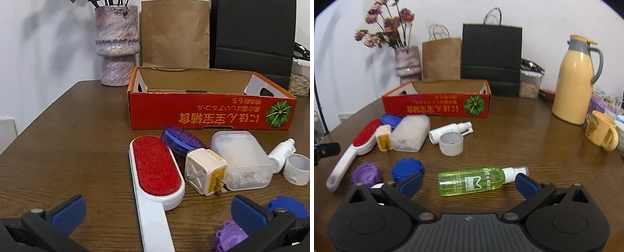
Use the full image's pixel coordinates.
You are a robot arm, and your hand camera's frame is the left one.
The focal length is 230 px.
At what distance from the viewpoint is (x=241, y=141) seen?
29.8 cm

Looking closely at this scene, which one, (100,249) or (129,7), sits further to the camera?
(129,7)

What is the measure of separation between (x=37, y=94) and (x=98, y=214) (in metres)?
0.750

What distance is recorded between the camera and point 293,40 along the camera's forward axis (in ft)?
1.895

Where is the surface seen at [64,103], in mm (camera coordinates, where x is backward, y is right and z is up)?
(-553, -232, 59)

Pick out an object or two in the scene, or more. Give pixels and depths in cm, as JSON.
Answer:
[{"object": "red lint brush", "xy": [157, 171], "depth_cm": 25.8}]

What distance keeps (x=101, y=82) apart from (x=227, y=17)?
43.2 cm

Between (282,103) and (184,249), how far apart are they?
0.343m

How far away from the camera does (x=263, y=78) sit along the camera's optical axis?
1.788 ft

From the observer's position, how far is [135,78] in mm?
504

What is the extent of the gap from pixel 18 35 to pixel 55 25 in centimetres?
17.0

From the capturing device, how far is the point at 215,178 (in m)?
0.253

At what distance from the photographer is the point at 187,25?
2.083ft

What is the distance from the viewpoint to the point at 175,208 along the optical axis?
9.60 inches

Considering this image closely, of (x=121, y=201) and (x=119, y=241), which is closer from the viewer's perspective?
(x=119, y=241)

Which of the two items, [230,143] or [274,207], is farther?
[230,143]

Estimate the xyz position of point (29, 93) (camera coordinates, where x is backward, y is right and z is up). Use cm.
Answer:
(-81.8, -50.8, 13.9)

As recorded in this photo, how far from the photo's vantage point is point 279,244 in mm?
71
